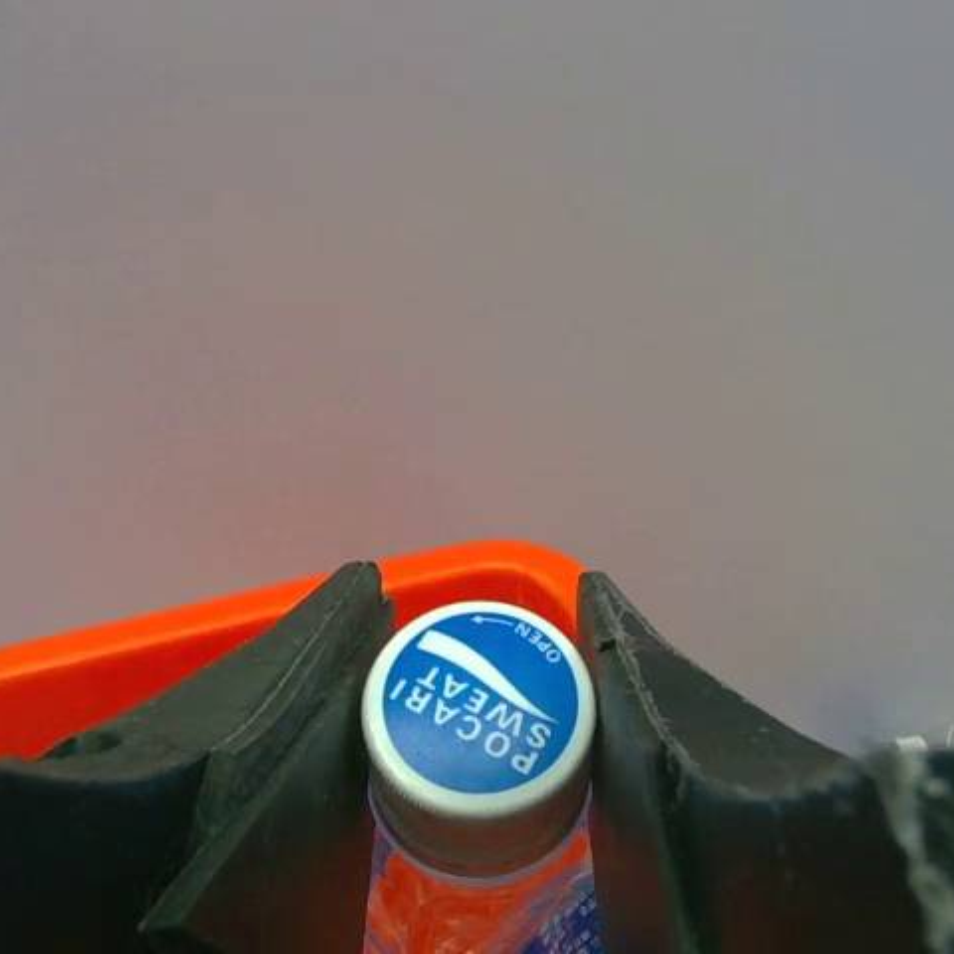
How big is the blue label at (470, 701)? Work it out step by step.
True size ≈ 2.3 cm
Opposite edges: (384, 701), (577, 701)
Apparent size = 577 - 384 = 193 px
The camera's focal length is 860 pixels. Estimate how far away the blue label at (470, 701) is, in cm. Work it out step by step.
Distance from the camera = focal length × true size / apparent size = 860 × 2.3 / 193 = 10.2 cm
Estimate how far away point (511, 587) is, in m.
0.335
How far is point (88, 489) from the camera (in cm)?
44.8
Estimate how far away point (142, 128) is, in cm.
35.0
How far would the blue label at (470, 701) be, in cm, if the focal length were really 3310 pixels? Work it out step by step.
Distance from the camera = focal length × true size / apparent size = 3310 × 2.3 / 193 = 39.4 cm
